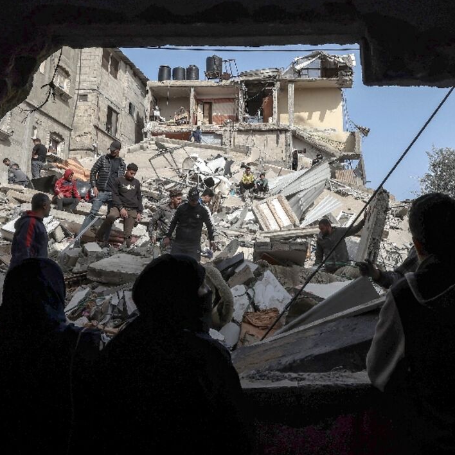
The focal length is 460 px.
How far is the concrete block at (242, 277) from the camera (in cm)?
640.2
